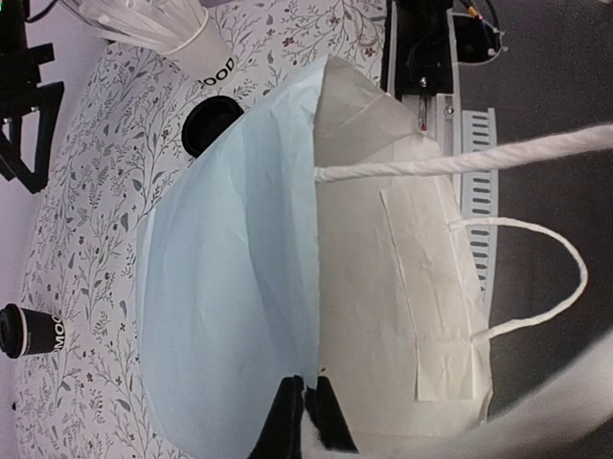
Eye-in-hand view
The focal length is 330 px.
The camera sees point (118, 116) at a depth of 0.534 m.
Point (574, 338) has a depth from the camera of 0.230 m.
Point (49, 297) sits 0.488 m from the camera.
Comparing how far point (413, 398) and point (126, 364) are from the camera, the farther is point (126, 364).
